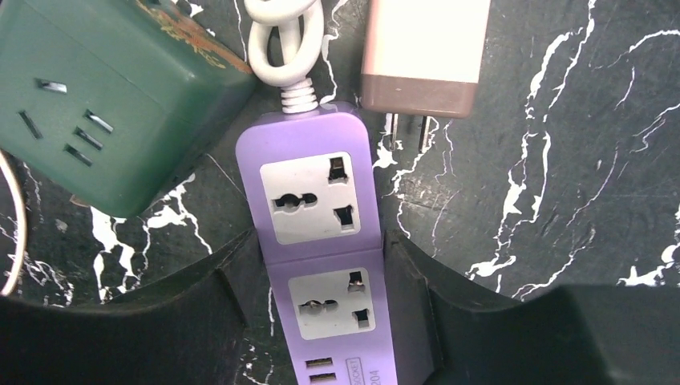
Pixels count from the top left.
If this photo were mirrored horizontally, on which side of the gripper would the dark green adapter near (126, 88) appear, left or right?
right
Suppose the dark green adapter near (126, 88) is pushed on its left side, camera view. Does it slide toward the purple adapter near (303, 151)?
yes
